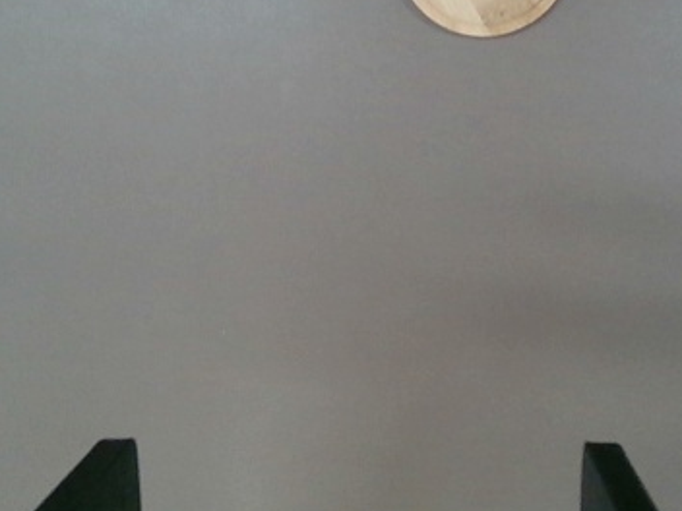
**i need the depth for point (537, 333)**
62.9 cm.

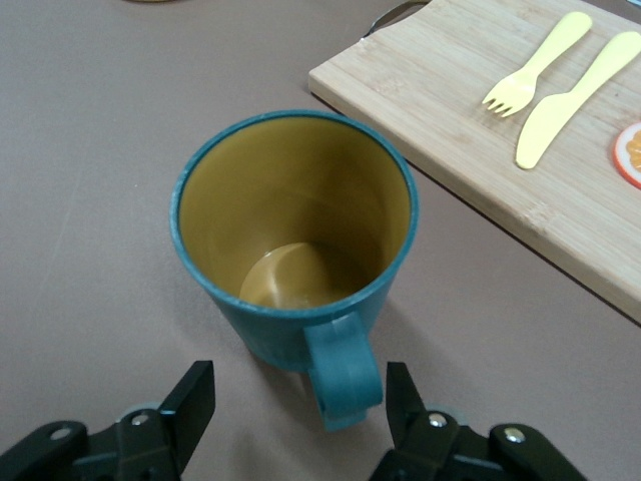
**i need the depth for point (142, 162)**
26.4 cm.

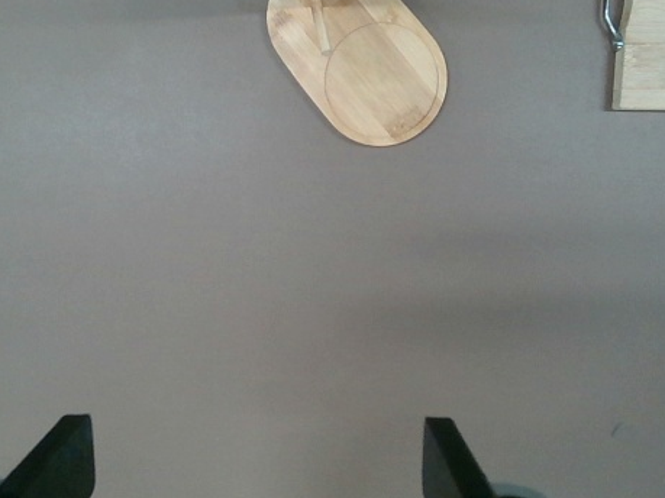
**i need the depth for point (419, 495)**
67.3 cm.

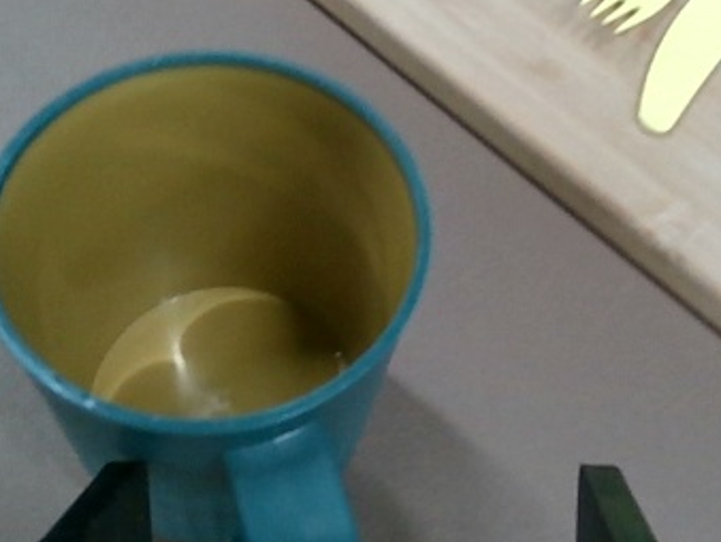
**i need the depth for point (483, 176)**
27.6 cm.

